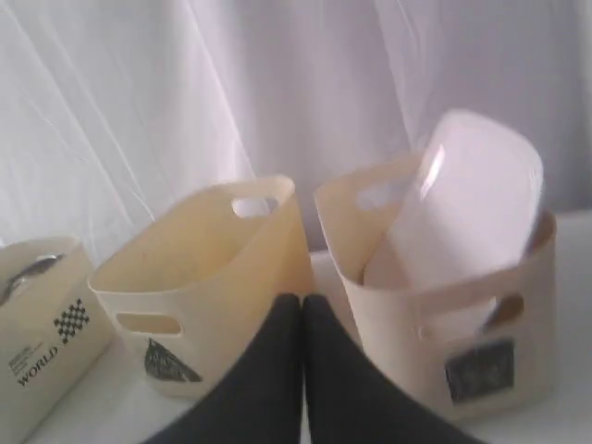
<question>In this picture, how far from the camera is the square bin near (407, 315)? Report lengths in cm. Use a full sentence.</question>
<answer>In this image, the depth of the square bin near (407, 315) is roughly 34 centimetres.</answer>
<question>What's the range from the camera to the spot at (54, 55)? Report lengths in cm. Use a full sentence.</question>
<answer>From the lens, the spot at (54, 55) is about 65 centimetres away.</answer>
<question>Is the spot at (108, 296) more distant from the camera than 90 centimetres? Answer yes or no.</question>
<answer>no</answer>
<question>How far away from the viewer does the spot at (229, 430) sit? Report lengths in cm. Tell me briefly.</question>
<answer>The depth of the spot at (229, 430) is 6 centimetres.</answer>
<question>How far is the spot at (116, 202) from me, looking through this camera? Report lengths in cm. Use a full sentence.</question>
<answer>Measured from the camera, the spot at (116, 202) is 74 centimetres away.</answer>
<question>So how far away from us is the spot at (91, 188) in this picture? Report lengths in cm. Use a full sentence.</question>
<answer>Looking through the camera, the spot at (91, 188) is about 74 centimetres away.</answer>
<question>Does the spot at (222, 240) sit beyond the 140 centimetres mark from the camera? Answer yes or no.</question>
<answer>no</answer>
<question>Could you tell me how far apart the square bin near (407, 315) and the spot at (116, 202) really are? Report lengths in cm. Use a full sentence.</question>
<answer>In the real scene, the square bin near (407, 315) and the spot at (116, 202) are separated by 56 centimetres, point to point.</answer>
